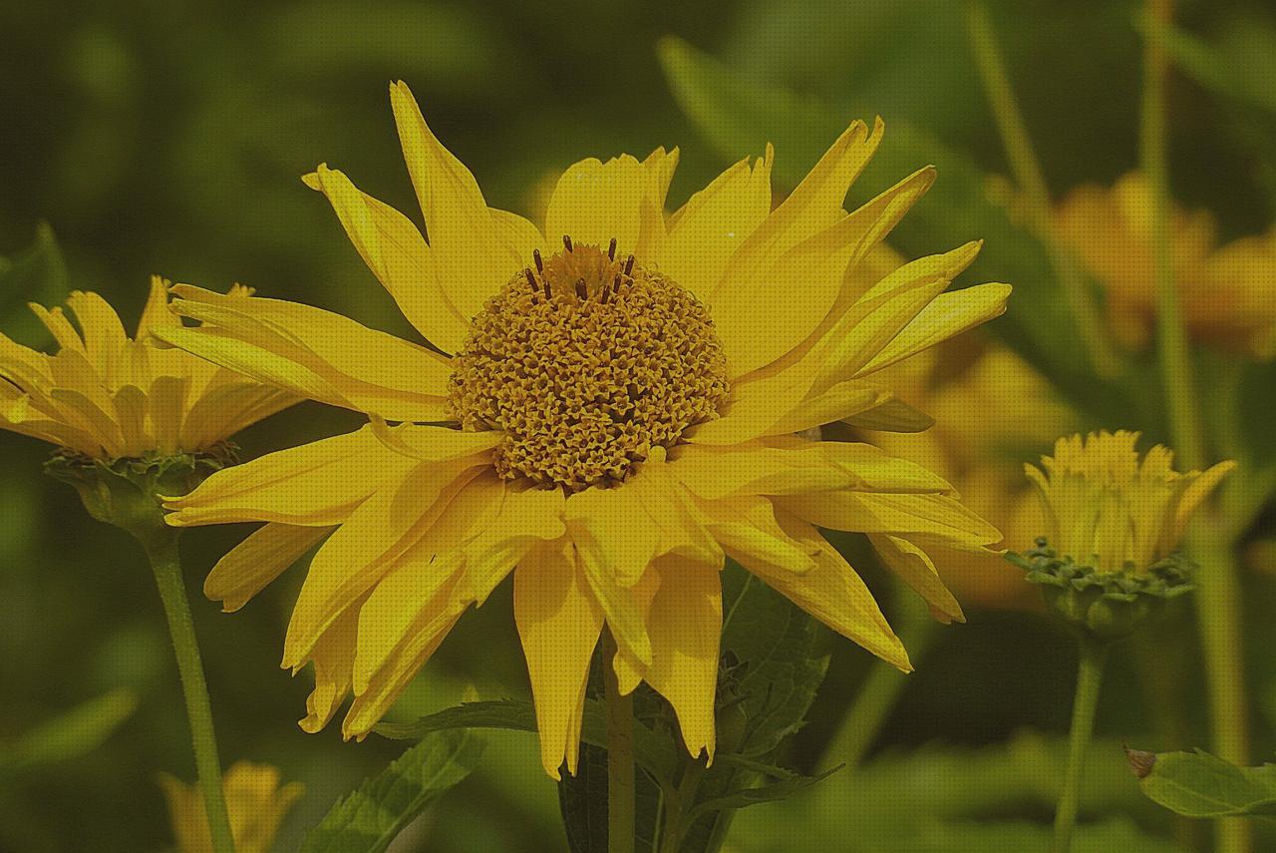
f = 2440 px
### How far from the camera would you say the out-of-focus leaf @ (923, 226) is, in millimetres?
~286 millimetres

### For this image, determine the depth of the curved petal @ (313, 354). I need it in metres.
~0.194 metres

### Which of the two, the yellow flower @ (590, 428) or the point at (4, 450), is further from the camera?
the point at (4, 450)

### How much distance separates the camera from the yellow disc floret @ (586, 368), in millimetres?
~200 millimetres

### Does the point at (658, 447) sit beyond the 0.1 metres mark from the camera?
yes

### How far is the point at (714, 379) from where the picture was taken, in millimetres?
~200 millimetres

